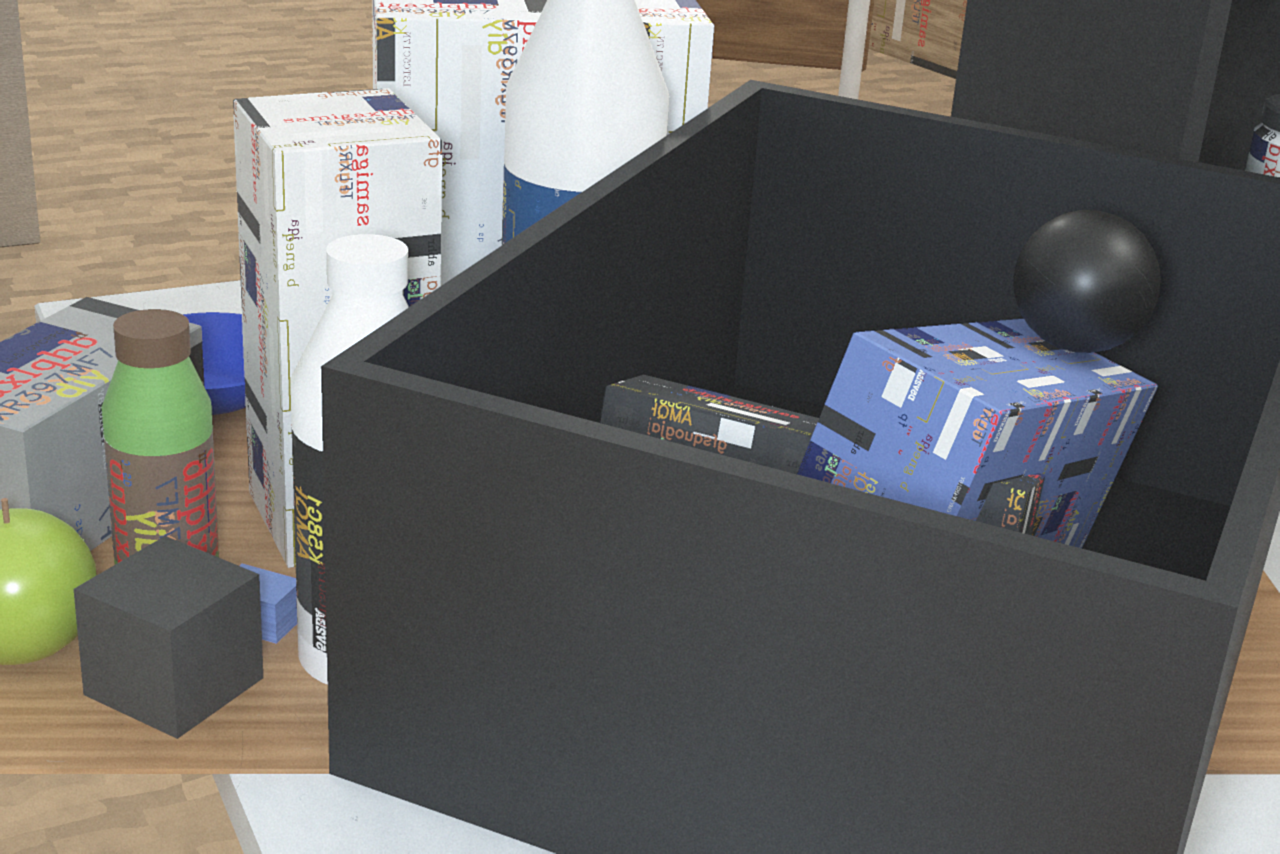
camera depth of the cube at (169, 635): 683 millimeters.
the spot at (586, 44) z distance from camera: 818 millimeters.
farther-by the spot at (58, 122) vs the spot at (14, 574): 3246 millimeters.
farther from viewpoint the spot at (62, 356) vs the spot at (210, 659): The spot at (62, 356).
depth of the bottle at (158, 438): 749 millimeters.
the spot at (945, 56) z-depth: 4681 millimeters.
depth of the spot at (933, 369): 697 millimeters.
